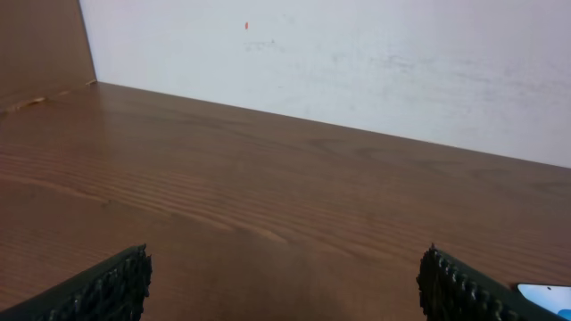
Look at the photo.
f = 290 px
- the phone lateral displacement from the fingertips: 0.263 meters right
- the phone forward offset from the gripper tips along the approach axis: 0.129 meters
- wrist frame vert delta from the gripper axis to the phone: 0.178 meters down
